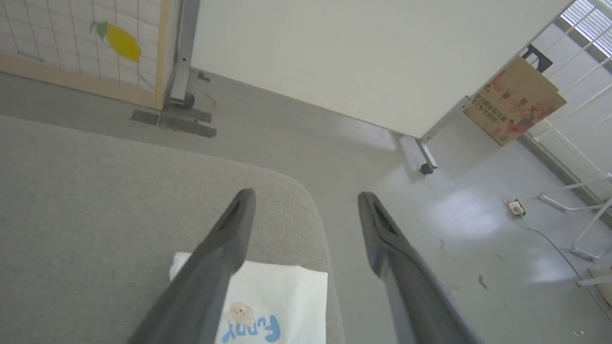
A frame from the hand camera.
camera proximity the point at <99, 169> vs the garment near <280, 317> = The garment near <280, 317>
distance camera to the point at <300, 217> = 405 mm
the point at <202, 296> compared to the cardboard box near <513, 99>, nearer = The point at <202, 296>
more distant: the point at <263, 125> or the point at <560, 272> = The point at <560, 272>
the point at <61, 138> range from camera = 317 mm
the point at <414, 68> depth estimate = 1084 mm
